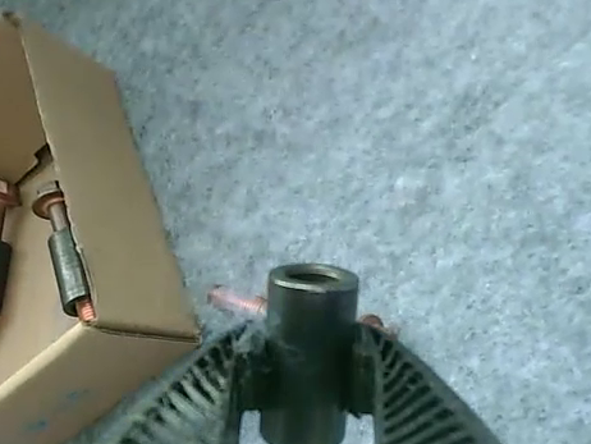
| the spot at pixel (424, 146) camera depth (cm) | 18.5 |
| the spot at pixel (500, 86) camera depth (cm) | 17.6 |
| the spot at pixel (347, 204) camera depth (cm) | 19.6 |
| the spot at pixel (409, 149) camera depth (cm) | 18.8 |
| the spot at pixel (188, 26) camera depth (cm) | 26.4 |
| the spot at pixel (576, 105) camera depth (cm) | 16.2 |
